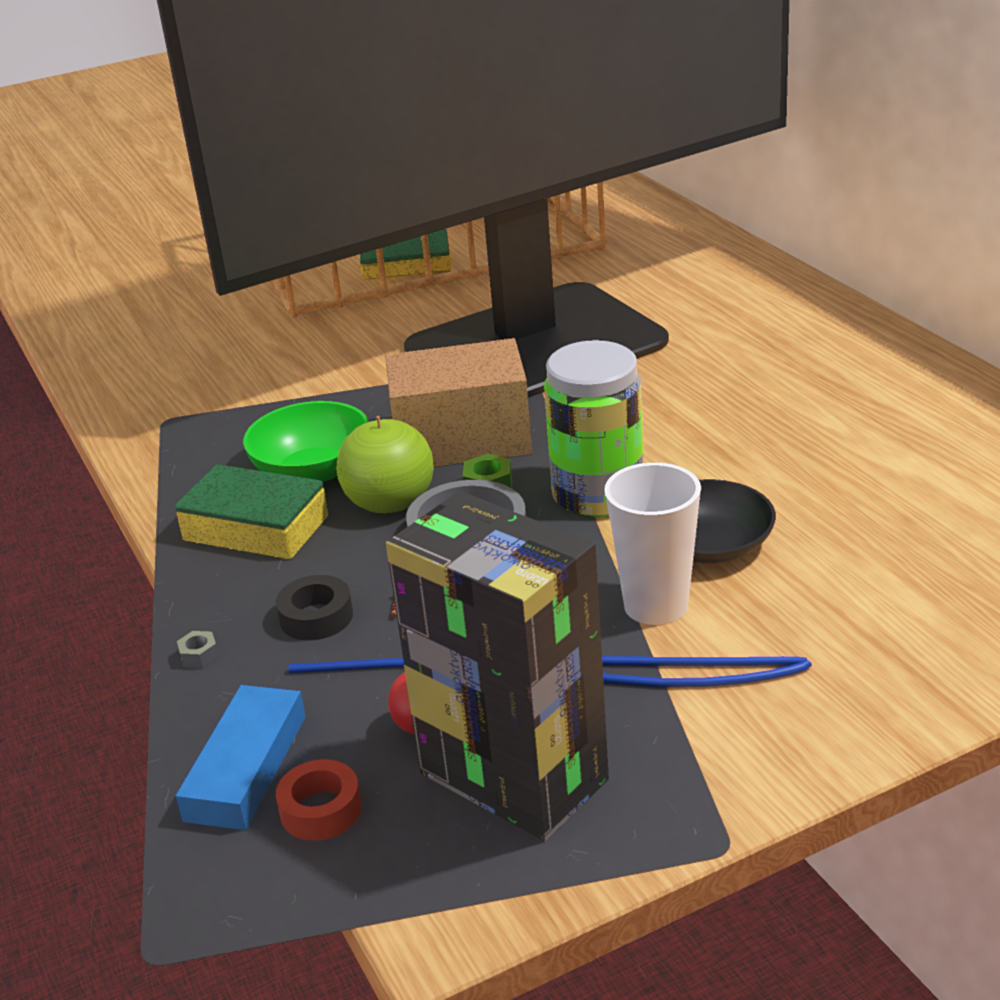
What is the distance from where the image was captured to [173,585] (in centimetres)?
115.3

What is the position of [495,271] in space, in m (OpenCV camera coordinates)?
(-0.004, -0.215, 1.398)

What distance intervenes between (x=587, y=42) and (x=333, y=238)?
0.287 metres

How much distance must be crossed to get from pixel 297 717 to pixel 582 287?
0.673 meters

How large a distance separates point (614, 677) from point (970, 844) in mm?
785

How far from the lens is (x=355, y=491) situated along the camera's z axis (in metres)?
1.181

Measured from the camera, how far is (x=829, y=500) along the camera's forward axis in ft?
3.864

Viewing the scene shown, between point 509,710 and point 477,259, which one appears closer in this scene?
point 509,710

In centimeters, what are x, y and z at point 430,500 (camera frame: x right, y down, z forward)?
(-5.5, 0.0, 118.5)

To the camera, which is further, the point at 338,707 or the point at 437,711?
the point at 338,707

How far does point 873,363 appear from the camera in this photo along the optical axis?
4.454 feet

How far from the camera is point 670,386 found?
135.3 cm

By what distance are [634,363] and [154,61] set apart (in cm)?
152.3

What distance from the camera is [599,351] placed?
3.785 feet

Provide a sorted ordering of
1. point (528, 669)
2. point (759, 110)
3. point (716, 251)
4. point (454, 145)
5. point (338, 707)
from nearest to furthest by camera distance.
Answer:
1. point (528, 669)
2. point (338, 707)
3. point (454, 145)
4. point (759, 110)
5. point (716, 251)

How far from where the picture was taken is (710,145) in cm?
143.4

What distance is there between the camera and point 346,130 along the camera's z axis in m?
1.234
